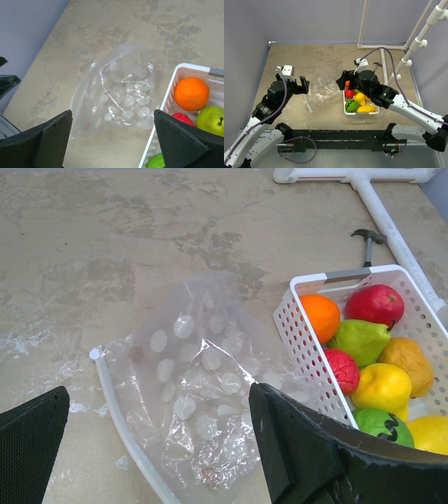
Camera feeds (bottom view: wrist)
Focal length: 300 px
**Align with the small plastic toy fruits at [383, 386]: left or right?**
right

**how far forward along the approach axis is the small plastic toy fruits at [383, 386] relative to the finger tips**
13.5 cm

